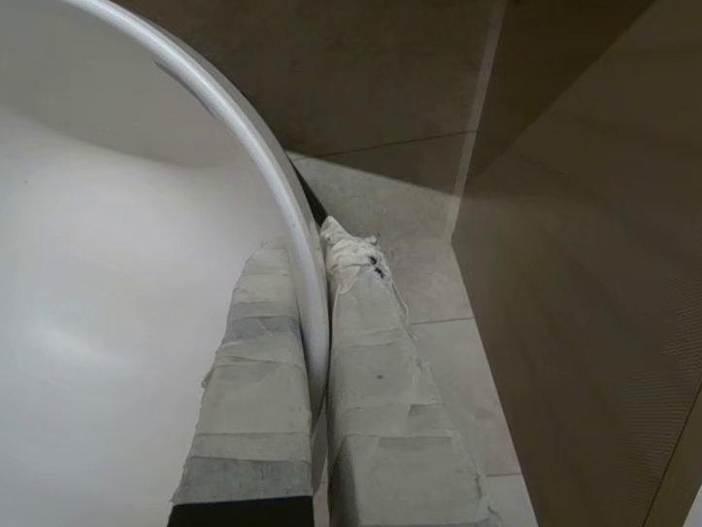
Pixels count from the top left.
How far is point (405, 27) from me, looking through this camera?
It's 1101 mm away.
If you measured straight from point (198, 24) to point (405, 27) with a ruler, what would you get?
~365 mm
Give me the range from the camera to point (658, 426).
It's 306 mm away.
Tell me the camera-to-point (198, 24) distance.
Looks like 1118 mm.
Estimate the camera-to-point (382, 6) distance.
1095 mm.
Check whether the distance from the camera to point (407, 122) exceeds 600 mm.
Yep
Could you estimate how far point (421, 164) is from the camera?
It's roughly 1155 mm from the lens.
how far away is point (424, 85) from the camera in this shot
The depth is 1122 mm.
